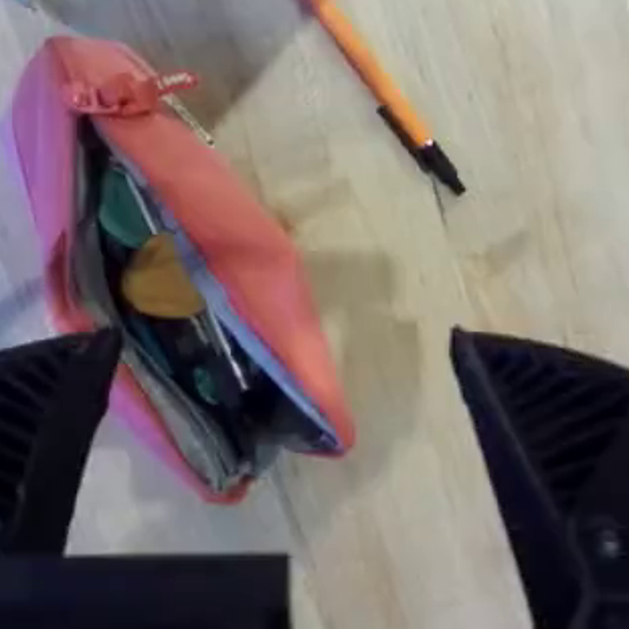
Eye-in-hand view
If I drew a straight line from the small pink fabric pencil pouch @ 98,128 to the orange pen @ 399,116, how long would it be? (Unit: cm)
17.2 cm

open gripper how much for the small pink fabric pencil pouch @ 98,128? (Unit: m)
0.103 m

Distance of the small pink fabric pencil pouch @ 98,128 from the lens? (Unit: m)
0.284 m

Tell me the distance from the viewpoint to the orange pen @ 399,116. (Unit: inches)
15.4 in

